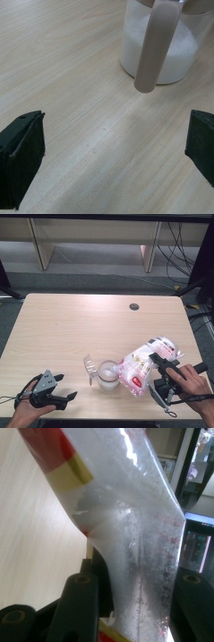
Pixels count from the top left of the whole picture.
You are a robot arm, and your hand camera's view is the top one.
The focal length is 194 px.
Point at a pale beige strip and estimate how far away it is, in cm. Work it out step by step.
Location: (156, 49)
Endpoints: (143, 42), (168, 50)
Apparent span = sqrt((168 - 143)^2 + (50 - 42)^2) = 26 px
Real span: about 1.8 cm
Distance = focal length * real span / apparent span = 194 * 1.8 / 26 = 13.4 cm
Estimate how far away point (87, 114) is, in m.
0.17
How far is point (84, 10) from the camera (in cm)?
29.9
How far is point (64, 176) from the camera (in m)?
0.14
